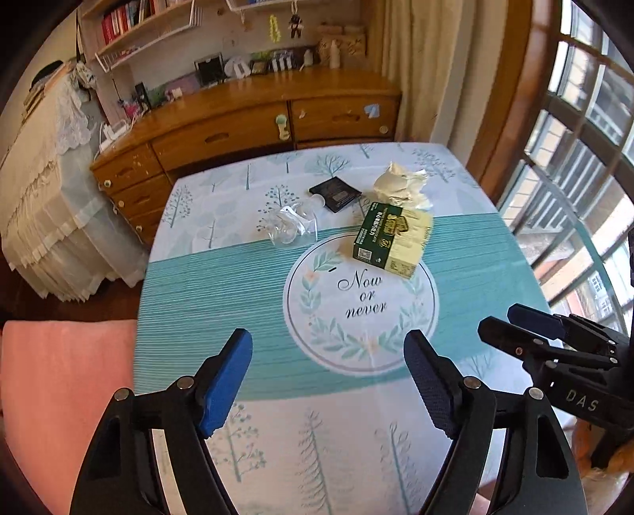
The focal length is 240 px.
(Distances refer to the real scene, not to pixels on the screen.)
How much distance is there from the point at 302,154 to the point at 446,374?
0.521 metres

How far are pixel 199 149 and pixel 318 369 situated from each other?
31.80 inches

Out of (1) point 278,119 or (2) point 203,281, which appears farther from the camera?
(1) point 278,119

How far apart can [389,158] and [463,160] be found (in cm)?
40.2

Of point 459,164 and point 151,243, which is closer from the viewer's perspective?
point 459,164

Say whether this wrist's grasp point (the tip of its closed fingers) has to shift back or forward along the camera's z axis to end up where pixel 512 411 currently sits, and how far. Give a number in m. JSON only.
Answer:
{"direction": "back", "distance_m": 0.069}

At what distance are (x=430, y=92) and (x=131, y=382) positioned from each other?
108.3cm

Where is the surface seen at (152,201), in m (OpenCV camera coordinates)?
(-0.760, -0.304, 0.826)

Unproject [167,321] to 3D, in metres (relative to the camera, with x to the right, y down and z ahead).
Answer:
(-0.248, 0.077, 0.314)

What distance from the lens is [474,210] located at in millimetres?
393

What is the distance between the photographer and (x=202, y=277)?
0.350 metres

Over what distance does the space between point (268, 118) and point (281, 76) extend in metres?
0.310

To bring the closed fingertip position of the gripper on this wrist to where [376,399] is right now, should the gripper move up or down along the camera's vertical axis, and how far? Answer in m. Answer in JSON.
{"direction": "down", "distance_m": 0.113}

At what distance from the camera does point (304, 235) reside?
34.6cm

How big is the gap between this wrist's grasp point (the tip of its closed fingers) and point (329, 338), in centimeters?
17.2

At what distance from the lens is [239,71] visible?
788mm

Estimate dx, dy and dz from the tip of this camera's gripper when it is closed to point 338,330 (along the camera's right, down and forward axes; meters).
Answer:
(0.013, 0.038, 0.169)

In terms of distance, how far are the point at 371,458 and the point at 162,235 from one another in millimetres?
510

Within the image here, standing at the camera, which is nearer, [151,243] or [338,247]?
[338,247]

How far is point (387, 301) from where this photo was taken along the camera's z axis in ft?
1.032

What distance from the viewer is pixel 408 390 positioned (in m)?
0.253

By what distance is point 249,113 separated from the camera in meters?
0.622

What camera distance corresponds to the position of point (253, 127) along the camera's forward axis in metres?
0.665

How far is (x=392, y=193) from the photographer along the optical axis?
362mm

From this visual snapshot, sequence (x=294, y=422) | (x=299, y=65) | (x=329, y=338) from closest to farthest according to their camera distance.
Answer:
1. (x=294, y=422)
2. (x=329, y=338)
3. (x=299, y=65)

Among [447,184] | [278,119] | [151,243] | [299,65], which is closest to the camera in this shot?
[447,184]

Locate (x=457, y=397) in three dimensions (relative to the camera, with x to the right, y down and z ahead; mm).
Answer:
(47, 46, 72)
